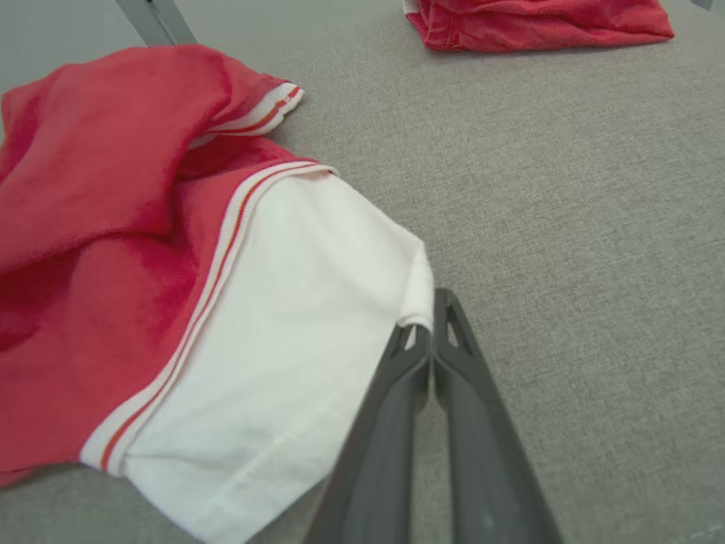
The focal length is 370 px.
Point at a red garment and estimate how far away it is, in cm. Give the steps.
Location: (480, 25)
Edge pixels: (414, 26), (670, 26)
Size in pixels = 670 − 414 = 256 px
True size ≈ 17.6 cm
Depth = focal length × true size ÷ size in pixels = 370 × 17.6 ÷ 256 = 25.4 cm
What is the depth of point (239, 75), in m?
0.201
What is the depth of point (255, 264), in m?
0.143
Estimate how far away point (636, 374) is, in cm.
12.9
